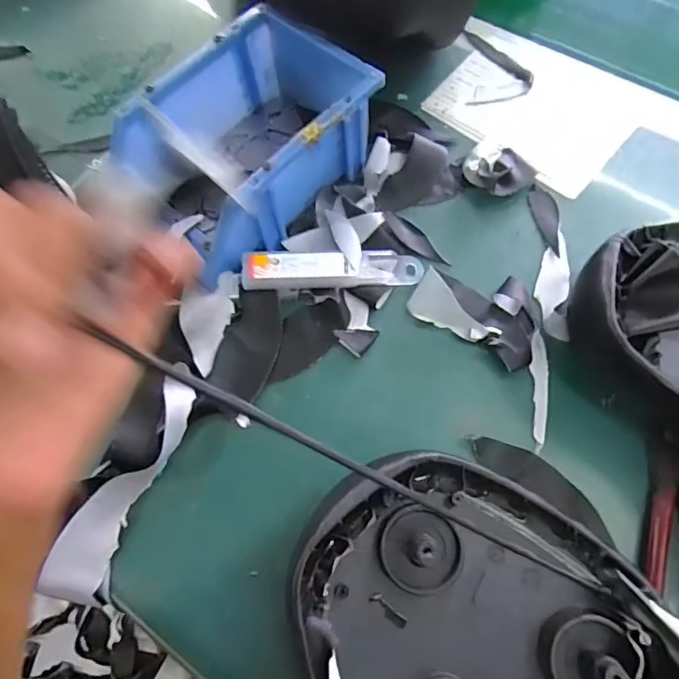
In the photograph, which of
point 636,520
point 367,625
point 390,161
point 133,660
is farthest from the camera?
point 133,660

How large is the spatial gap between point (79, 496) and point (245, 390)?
11.5 centimetres

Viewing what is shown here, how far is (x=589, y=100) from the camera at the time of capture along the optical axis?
16.59 inches

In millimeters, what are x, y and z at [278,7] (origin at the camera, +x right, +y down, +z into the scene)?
(-44, -240, 367)

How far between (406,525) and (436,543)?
17 millimetres

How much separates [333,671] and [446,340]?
20.7 centimetres

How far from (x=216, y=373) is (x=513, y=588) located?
0.214 m

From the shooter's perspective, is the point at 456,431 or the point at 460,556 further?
the point at 456,431

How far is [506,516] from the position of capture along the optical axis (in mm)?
262

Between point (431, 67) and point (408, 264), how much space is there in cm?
20.2

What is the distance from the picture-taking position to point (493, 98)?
1.409 feet

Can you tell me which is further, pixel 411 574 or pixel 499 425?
pixel 499 425

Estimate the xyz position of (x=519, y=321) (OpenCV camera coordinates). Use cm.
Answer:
(12.0, -1.2, 33.8)

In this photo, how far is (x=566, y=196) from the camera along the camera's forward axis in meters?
0.386

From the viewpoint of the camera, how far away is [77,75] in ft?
1.606

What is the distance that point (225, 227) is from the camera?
325 mm

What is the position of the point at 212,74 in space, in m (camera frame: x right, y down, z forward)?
(-0.094, -0.195, 0.375)

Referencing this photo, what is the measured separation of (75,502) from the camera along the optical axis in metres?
0.298

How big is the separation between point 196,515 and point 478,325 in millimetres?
218

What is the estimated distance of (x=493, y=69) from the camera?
1.444ft

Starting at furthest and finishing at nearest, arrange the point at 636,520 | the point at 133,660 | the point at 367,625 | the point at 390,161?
the point at 133,660 > the point at 390,161 > the point at 636,520 > the point at 367,625

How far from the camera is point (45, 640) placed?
588 millimetres

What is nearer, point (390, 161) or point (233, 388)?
point (233, 388)
